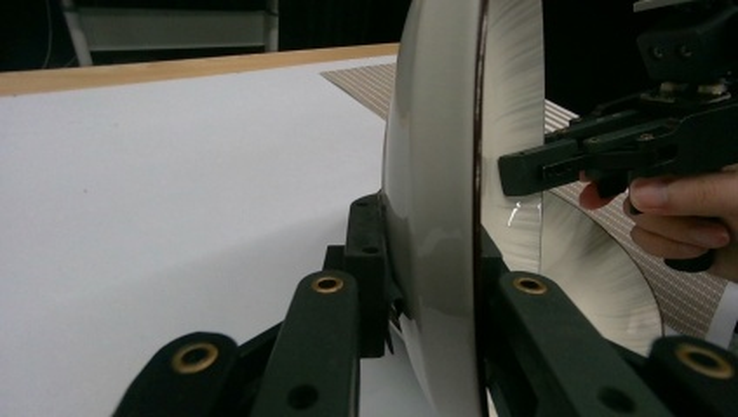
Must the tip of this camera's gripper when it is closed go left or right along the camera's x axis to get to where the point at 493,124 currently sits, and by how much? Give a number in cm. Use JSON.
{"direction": "right", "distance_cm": 5.9}

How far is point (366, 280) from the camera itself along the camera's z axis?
80mm

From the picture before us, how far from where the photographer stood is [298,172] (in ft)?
1.04

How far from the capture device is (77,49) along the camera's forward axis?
52.59 inches

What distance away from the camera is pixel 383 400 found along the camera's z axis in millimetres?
187

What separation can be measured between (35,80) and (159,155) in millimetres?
180

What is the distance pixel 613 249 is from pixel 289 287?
0.22 meters

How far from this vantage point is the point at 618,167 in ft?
0.62

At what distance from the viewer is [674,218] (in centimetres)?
21.3

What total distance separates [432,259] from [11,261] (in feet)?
0.81

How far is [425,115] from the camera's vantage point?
0.07 m

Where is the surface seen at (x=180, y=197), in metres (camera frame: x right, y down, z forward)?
(-0.135, -0.008, 0.268)

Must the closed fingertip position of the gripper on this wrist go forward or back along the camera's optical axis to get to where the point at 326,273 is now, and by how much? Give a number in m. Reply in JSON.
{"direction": "back", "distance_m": 0.037}

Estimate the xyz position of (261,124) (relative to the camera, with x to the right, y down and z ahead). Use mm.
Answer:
(-104, -82, 365)

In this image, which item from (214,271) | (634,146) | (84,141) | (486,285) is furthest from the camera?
(84,141)

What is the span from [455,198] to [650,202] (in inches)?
7.12

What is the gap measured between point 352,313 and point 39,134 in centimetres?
35.0

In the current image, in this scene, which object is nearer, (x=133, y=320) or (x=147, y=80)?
(x=133, y=320)

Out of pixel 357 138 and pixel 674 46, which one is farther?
pixel 357 138

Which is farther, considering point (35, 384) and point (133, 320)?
point (133, 320)

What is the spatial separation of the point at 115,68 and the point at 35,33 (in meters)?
1.28

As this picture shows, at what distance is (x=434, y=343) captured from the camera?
0.247ft

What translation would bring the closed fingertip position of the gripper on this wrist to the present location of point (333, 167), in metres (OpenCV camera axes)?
(-0.041, -0.044, 0.219)

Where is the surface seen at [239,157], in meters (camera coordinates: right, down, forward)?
(-0.110, -0.044, 0.319)

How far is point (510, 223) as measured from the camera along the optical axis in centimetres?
21.1

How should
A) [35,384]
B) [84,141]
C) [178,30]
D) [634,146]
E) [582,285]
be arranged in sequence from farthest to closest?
[178,30] → [84,141] → [582,285] → [634,146] → [35,384]

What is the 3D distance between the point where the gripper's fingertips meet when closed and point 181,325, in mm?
147
